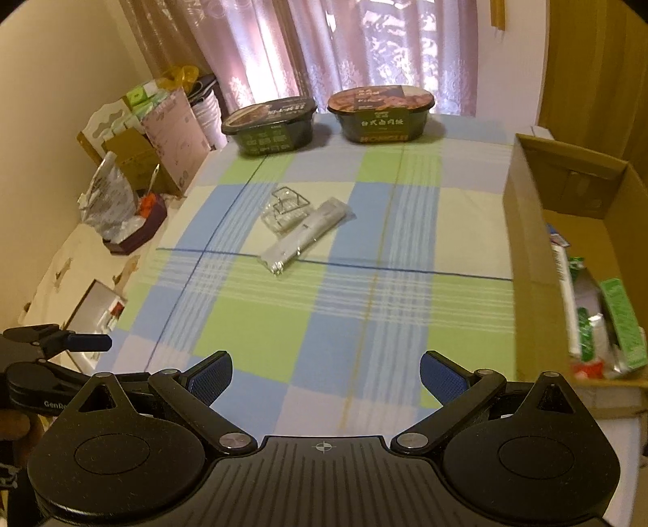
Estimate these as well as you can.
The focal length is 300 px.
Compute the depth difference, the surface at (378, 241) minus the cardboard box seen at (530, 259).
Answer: Roughly 6.1 inches farther from the camera.
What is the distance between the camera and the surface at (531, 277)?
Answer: It's roughly 10.3 inches from the lens.
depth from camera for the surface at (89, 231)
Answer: Looks like 45.8 inches.
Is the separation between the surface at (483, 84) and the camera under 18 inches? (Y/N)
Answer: N.
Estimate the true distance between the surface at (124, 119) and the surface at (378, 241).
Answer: I get 47.5 inches.
